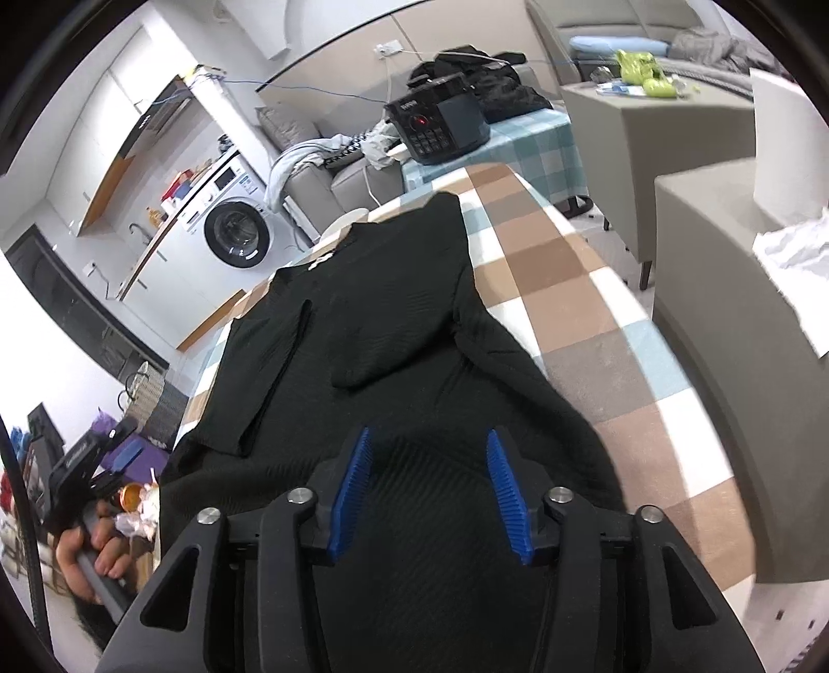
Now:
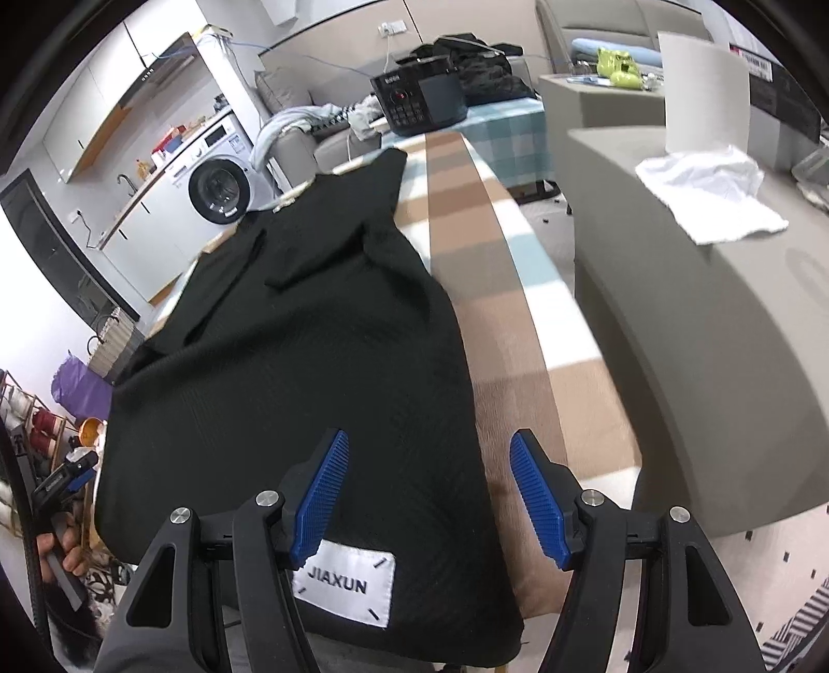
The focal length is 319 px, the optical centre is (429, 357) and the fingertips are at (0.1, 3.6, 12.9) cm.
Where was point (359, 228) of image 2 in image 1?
[447, 317]
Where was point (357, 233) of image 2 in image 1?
[444, 323]
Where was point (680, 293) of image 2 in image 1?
[787, 384]
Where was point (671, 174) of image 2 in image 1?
[786, 255]
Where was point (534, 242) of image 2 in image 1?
[652, 331]
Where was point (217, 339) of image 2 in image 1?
[290, 461]
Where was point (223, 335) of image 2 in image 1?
[297, 457]
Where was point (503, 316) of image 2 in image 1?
[644, 440]
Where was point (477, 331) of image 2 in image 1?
[621, 461]
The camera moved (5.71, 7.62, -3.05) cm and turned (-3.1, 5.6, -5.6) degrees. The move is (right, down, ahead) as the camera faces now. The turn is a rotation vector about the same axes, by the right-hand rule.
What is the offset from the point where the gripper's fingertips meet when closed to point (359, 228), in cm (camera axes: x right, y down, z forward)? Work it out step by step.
Match in image 1: (447, 317)
Lens distortion: too large to triangulate
Depth ~ 27.5 cm
Right of the camera ~ -6.5 cm
Down from the camera ~ -12.1 cm
From the fingertips = (right, down, depth) - fingertips = (-6.5, -12.1, 27.5) - (0.1, 3.6, 12.9) = (-6.6, -15.7, 14.6) cm
Is that point where the fingertips would close? no
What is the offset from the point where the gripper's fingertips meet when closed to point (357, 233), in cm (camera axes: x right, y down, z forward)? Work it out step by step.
Match in image 1: (444, 323)
Lens distortion: too large to triangulate
Depth ~ 27.6 cm
Right of the camera ~ -6.7 cm
Down from the camera ~ -11.6 cm
From the fingertips = (right, down, depth) - fingertips = (-6.7, -11.6, 27.6) - (0.1, 3.6, 12.9) = (-6.8, -15.2, 14.7) cm
Is that point where the fingertips would close? no
